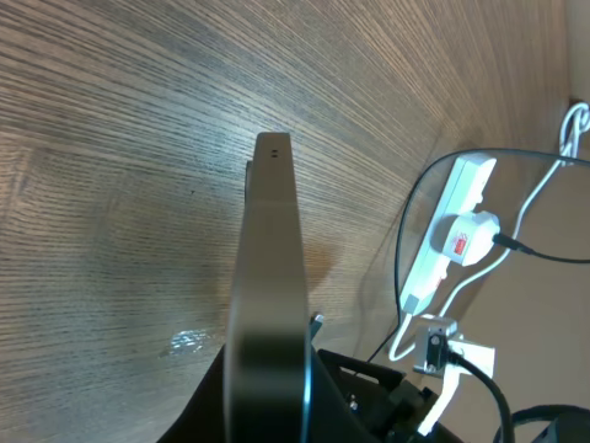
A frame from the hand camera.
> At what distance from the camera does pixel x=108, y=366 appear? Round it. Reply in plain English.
Relative to the camera, pixel x=108, y=366 sits at a depth of 20 cm.
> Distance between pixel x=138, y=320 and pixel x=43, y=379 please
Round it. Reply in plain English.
The distance of pixel x=138, y=320 from pixel x=43, y=379 is about 5 cm.
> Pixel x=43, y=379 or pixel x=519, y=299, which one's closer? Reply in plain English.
The nearer to the camera, of pixel x=519, y=299 and pixel x=43, y=379, is pixel x=43, y=379.
